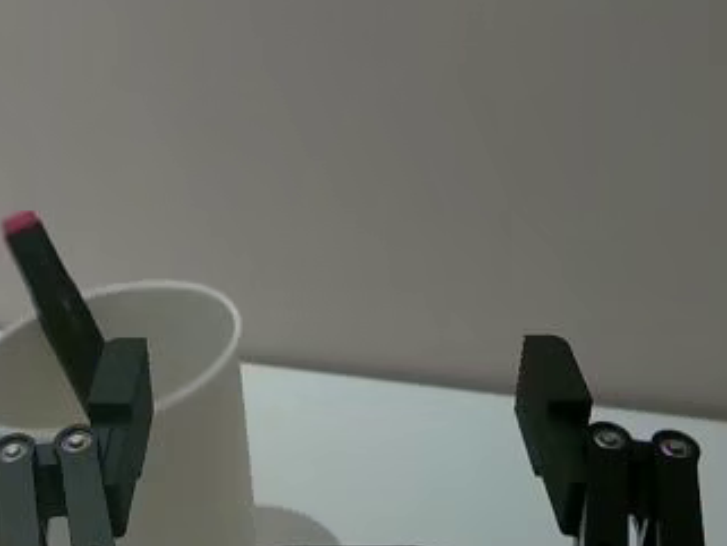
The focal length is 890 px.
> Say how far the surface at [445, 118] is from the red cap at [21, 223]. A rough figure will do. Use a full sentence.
The distance from the surface at [445, 118] to the red cap at [21, 223] is 183 millimetres.
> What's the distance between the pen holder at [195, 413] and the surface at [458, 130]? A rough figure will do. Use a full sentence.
The pen holder at [195, 413] and the surface at [458, 130] are 187 millimetres apart.
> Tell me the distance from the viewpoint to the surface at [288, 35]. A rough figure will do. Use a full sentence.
The surface at [288, 35] lies at roughly 390 millimetres from the camera.
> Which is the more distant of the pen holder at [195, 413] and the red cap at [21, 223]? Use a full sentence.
Comparing how far the pen holder at [195, 413] and the red cap at [21, 223] are from the camera, the farther is the red cap.
